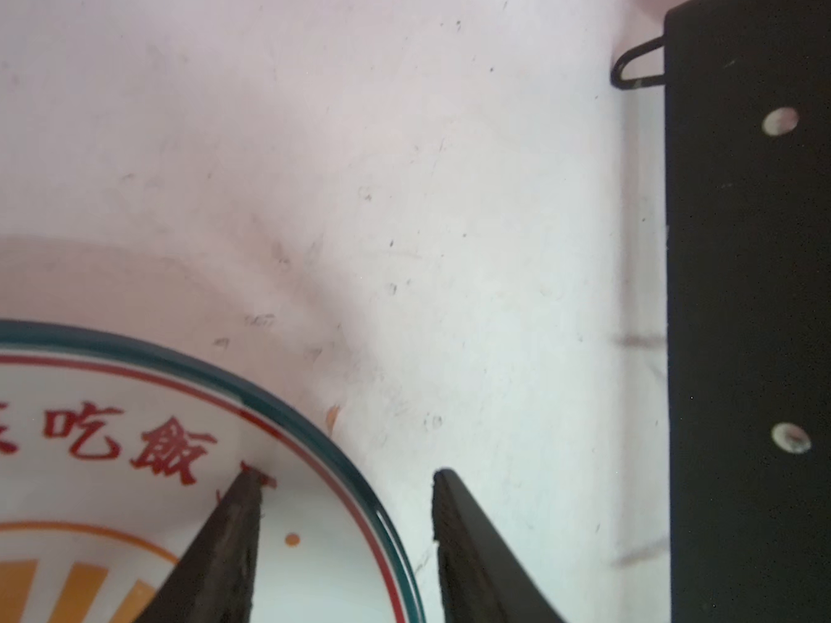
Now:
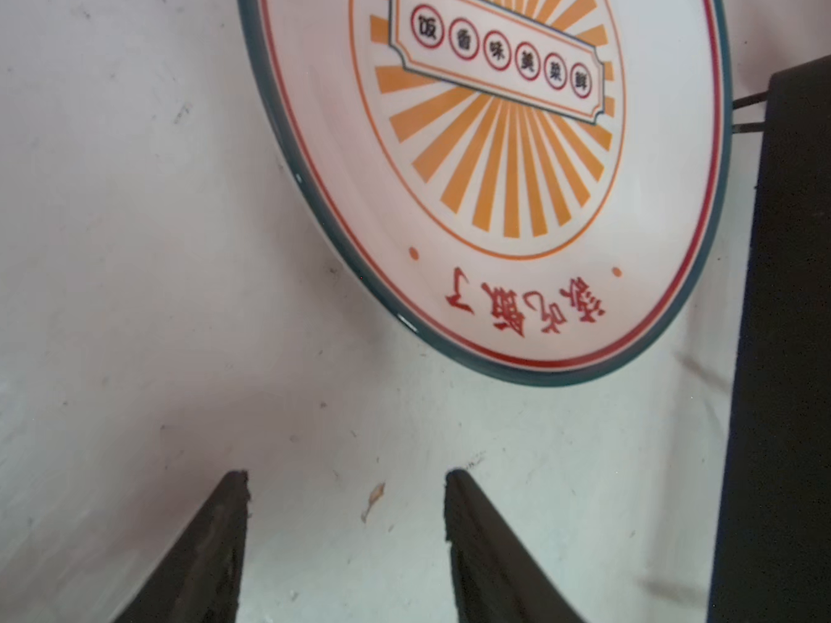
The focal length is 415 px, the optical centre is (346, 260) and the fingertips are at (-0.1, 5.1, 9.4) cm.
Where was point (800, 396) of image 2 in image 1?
[728, 384]
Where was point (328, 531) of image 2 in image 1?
out of view
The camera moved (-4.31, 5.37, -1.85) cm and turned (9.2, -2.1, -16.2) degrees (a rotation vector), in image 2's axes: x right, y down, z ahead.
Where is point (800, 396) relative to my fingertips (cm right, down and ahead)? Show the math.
In image 1: (728, 384)
Lens distortion: small
With the camera's turn undone = (728, 384) rotated by (-9.2, 2.1, 16.2) degrees = (726, 587)
Disparity in y = 587 - 396 = 191 px
Pixels from centre = 587 - 260 = 327 px
Depth = (focal length · move down - pixels from centre · move ahead) / disparity = (415 · 5.37 - 327 · (-1.85)) / 191 = (2228.55 - (-604.95)) / 191 = 2833.5 / 191 = 14.8 cm
Right of the camera ≈ 16.2 cm
Down from the camera ≈ 4.6 cm
Offset = (right, down, depth) - fingertips = (16.2, 4.6, 14.8) - (-0.1, 5.1, 9.4) = (16.3, -0.5, 5.4) cm
Between the fingers? no
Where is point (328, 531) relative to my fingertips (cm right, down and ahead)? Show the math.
In image 1: out of view, so can't triangulate
Depth ≈ 11.4 cm
Right of the camera ≈ -0.5 cm
Down from the camera ≈ 7.0 cm
Offset = (right, down, depth) - fingertips = (-0.5, 7.0, 11.4) - (-0.1, 5.1, 9.4) = (-0.4, 1.9, 2.0) cm
Between the fingers? no
